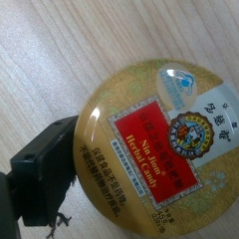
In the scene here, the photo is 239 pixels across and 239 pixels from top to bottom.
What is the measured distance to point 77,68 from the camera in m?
0.106

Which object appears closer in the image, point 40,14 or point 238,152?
point 238,152

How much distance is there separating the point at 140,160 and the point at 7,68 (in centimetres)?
7.8

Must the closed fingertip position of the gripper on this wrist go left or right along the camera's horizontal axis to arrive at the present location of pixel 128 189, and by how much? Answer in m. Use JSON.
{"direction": "left", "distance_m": 0.017}

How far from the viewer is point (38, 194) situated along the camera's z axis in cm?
6.6

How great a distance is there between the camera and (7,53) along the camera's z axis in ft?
0.356

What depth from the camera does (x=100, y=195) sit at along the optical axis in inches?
3.31

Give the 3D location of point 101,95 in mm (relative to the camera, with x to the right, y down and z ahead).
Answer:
(-5, -8, 72)

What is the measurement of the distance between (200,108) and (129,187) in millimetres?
41

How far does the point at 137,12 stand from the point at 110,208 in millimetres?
88

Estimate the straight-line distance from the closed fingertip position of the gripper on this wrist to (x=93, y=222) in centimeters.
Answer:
5.6

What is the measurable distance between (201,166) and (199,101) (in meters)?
0.022

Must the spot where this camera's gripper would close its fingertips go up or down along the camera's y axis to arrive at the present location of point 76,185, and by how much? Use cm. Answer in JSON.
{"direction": "down", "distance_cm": 2.6}

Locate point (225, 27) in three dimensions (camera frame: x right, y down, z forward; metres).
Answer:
(0.051, -0.044, 0.099)

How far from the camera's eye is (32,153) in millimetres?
66

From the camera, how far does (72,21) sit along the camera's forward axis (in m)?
0.105

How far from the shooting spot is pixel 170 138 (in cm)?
7.0

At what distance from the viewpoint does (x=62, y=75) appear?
0.351 ft

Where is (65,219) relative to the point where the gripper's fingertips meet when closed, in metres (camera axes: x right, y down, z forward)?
(-0.048, 0.044, 0.001)

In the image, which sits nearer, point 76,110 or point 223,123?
point 223,123

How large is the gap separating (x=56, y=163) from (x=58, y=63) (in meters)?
0.054

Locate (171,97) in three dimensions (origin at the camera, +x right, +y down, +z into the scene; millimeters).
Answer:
(17, -7, 69)

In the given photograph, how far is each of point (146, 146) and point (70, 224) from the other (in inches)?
2.65

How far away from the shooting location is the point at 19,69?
10.9cm

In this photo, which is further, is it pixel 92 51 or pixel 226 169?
pixel 92 51
